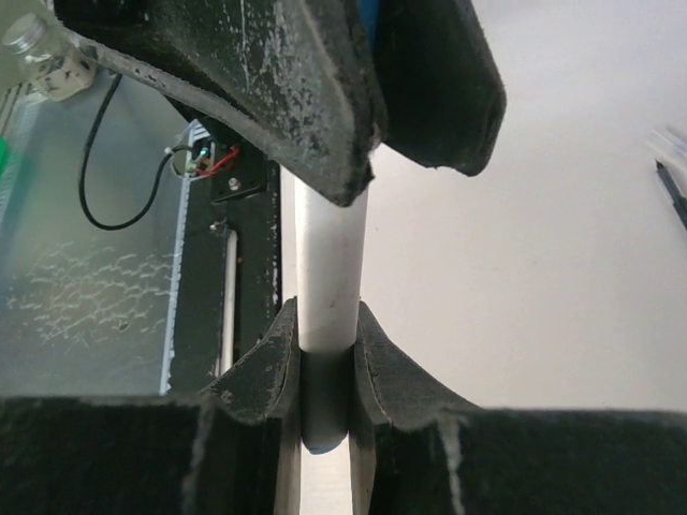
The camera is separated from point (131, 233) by 22 inches.
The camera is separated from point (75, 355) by 20 inches.
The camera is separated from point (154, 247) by 21 inches.
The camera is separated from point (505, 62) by 19 inches.
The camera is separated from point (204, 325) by 18 inches.
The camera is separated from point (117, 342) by 19 inches.
